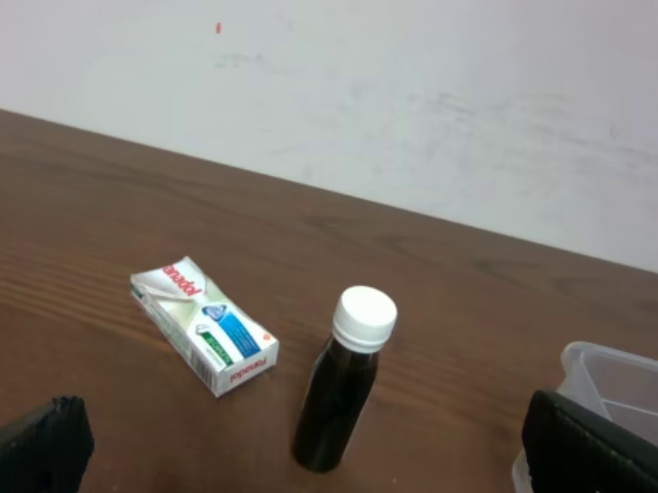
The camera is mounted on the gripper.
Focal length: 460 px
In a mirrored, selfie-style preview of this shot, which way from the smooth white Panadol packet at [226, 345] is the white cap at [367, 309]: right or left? left
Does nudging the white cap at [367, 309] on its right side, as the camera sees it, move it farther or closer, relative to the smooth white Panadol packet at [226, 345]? closer
